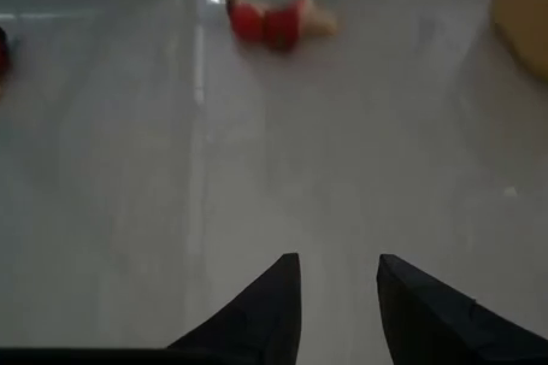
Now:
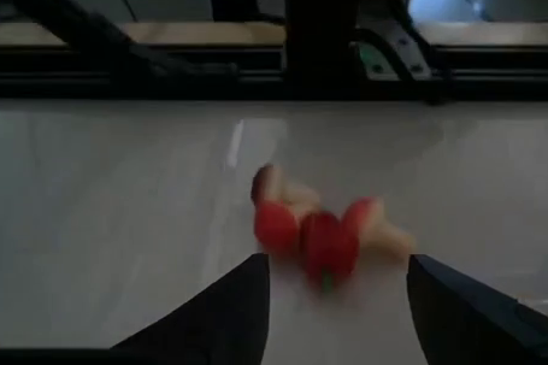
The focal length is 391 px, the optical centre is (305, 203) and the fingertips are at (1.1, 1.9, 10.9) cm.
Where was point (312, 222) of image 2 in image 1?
[270, 13]
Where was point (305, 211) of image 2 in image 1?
[264, 8]
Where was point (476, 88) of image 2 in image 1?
out of view
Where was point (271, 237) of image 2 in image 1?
[244, 28]
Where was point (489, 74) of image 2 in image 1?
out of view
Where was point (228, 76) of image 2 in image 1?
out of view
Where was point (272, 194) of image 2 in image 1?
out of view
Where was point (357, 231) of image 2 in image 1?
[297, 15]
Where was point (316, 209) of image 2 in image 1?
[270, 8]
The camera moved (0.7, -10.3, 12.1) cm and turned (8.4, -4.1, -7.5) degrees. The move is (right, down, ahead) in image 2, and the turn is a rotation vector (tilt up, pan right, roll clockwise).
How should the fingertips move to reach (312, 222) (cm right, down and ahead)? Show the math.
Match in image 1: (270, 13)
Lens distortion: small
With the camera's turn undone = (270, 13) rotated by (-8.4, 4.1, 7.5) degrees = (319, 79)
Disparity in y = 79 - 222 = -143 px
Pixels from centre = 79 - 203 = -124 px
Depth = (focal length · move down - pixels from centre · move ahead) / disparity = (391 · (-10.3) - (-124) · 12.1) / (-143) = (-4027.3 - (-1500.4)) / (-143) = -2526.9 / (-143) = 17.7 cm
Right of the camera = (x - centre x) · depth / focal length = (312 - 305) · 17.7 / 391 = 0.3 cm
Down from the camera = (y - centre y) · depth / focal length = (222 - 203) · 17.7 / 391 = 0.9 cm
From the fingertips = (right, down, depth) - fingertips = (0.3, 0.9, 17.7) - (1.1, 1.9, 10.9) = (-0.8, -1.0, 6.8) cm
Between the fingers? no
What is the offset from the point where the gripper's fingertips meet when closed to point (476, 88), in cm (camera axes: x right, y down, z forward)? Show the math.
Match in image 1: out of view, so can't triangulate
Estimated depth ≈ 29.0 cm
Right of the camera = (x - centre x) · depth / focal length = (476 - 305) · 29.0 / 391 = 12.7 cm
Down from the camera = (y - centre y) · depth / focal length = (88 - 203) · 29.0 / 391 = -8.5 cm
From the fingertips = (right, down, depth) - fingertips = (12.7, -8.5, 29.0) - (1.1, 1.9, 10.9) = (11.6, -10.4, 18.1) cm
Between the fingers? no
